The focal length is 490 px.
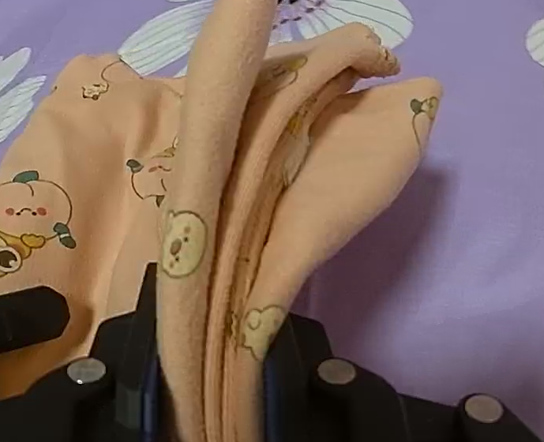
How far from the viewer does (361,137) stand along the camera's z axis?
0.13 metres

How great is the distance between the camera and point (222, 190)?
9.4cm

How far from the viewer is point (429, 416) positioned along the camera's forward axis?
79mm

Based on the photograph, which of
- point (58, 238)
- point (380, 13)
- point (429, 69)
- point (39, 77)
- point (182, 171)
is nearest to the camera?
point (182, 171)

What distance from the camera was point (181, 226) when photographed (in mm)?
89

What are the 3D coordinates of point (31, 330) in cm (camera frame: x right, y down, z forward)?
(-7.5, 3.7, 14.0)

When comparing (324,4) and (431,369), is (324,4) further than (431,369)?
Yes

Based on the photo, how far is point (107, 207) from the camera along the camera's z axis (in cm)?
17.7

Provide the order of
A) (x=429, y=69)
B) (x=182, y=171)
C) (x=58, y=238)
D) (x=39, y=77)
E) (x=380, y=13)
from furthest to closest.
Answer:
(x=39, y=77) > (x=380, y=13) > (x=429, y=69) > (x=58, y=238) > (x=182, y=171)

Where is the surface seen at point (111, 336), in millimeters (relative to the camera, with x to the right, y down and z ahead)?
(-31, 24, 91)

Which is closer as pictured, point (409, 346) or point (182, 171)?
point (182, 171)

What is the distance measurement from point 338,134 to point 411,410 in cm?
7.4

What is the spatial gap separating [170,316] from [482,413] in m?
0.06

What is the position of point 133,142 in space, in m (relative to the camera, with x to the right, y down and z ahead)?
(-0.056, -0.031, 0.188)

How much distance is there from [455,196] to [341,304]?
6.8 centimetres

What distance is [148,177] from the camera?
0.582 ft

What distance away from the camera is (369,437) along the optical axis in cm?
6.9

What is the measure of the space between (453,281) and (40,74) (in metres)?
0.35

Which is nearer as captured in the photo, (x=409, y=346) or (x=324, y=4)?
(x=409, y=346)

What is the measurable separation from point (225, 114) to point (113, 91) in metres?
0.13

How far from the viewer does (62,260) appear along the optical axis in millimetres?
163

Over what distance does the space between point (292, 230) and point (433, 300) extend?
0.10 meters

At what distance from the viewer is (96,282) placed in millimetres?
166
